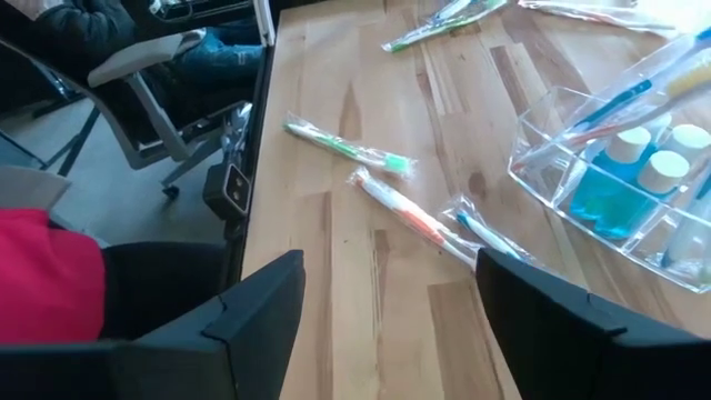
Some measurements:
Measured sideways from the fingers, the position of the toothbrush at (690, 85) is 17.8 centimeters to the right.
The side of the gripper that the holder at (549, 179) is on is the right.
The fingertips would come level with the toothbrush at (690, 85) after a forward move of 11.9 centimeters.
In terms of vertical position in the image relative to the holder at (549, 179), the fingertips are further down.
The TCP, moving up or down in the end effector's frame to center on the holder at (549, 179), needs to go 4.9 centimeters down.
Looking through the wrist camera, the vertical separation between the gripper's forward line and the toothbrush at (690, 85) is 4.5 centimeters up.
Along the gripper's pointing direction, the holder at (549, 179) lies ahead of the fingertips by 24.0 centimeters.
